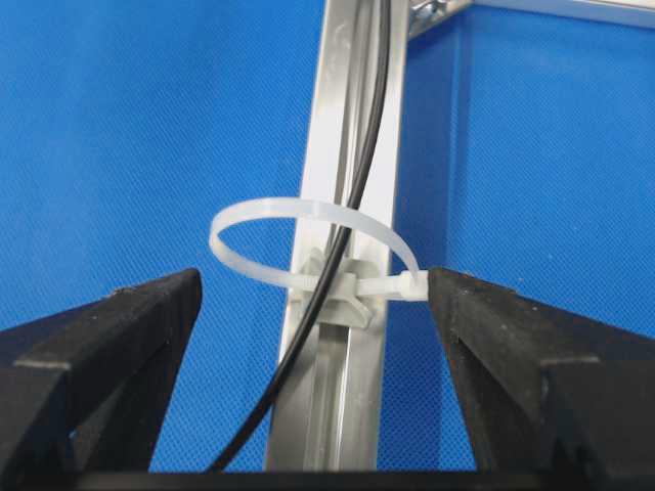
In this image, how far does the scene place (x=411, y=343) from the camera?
0.217m

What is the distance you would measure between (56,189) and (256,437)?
111 millimetres

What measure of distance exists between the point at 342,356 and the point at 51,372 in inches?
4.45

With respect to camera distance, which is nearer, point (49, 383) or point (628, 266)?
point (49, 383)

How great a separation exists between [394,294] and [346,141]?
59 millimetres

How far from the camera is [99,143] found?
240mm

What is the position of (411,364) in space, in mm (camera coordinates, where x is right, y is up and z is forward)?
(29, -35, 214)

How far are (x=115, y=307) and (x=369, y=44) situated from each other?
0.517 feet

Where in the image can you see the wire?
(354, 205)

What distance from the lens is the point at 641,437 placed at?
69 mm

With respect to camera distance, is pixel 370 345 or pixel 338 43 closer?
pixel 370 345

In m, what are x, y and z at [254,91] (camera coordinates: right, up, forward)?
(-0.026, 0.062, 0.253)

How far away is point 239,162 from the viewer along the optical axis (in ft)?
0.787

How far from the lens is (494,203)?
239 millimetres

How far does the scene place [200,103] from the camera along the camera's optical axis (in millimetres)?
249

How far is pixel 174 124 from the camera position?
0.245m

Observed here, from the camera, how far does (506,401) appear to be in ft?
0.384

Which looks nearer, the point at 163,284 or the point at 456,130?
the point at 163,284
